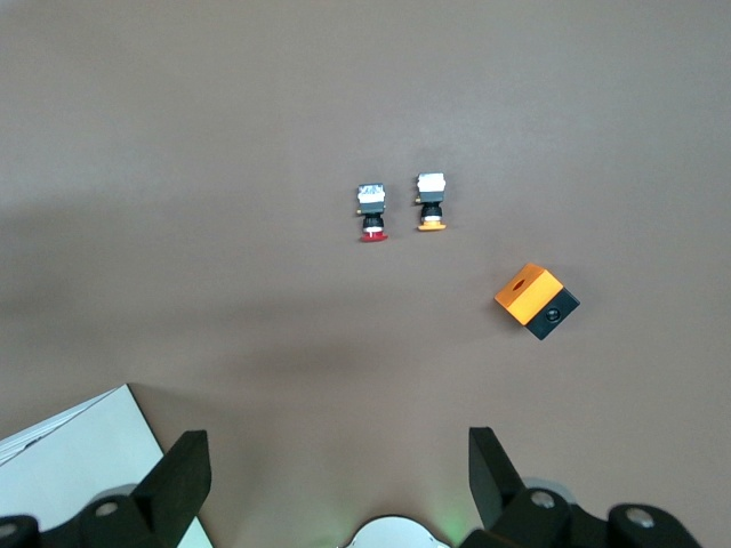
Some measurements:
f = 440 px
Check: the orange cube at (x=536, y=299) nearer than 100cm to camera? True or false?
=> true
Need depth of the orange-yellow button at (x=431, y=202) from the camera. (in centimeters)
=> Roughly 60.4cm.
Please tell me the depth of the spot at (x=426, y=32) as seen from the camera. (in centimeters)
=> It's about 59.2cm away.
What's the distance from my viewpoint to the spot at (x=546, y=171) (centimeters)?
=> It's about 61.4cm away.
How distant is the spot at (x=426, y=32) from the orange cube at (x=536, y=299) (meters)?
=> Estimated: 0.386m.
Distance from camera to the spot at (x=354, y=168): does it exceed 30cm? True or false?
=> true
